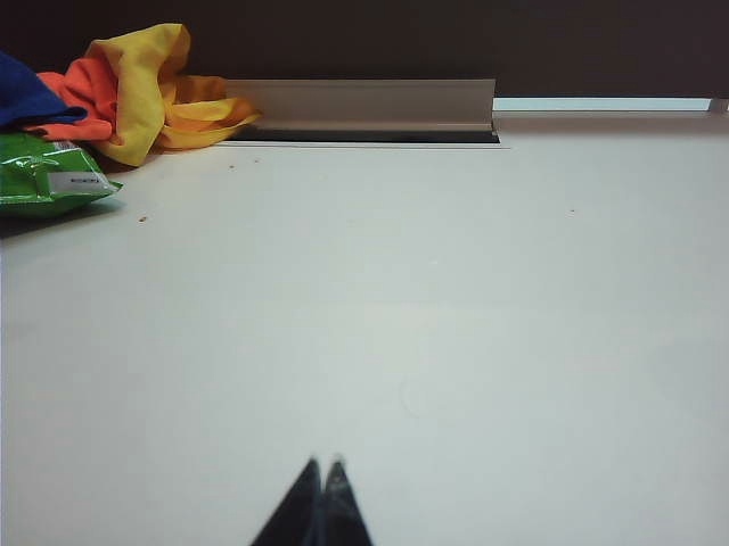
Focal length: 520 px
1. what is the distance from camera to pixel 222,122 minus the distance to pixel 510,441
Roughly 39.9 centimetres farther from the camera.
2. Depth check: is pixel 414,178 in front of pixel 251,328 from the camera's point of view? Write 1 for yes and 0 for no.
0
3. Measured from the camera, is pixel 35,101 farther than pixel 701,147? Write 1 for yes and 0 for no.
0
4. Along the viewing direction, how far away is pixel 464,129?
Approximately 67.5 centimetres.
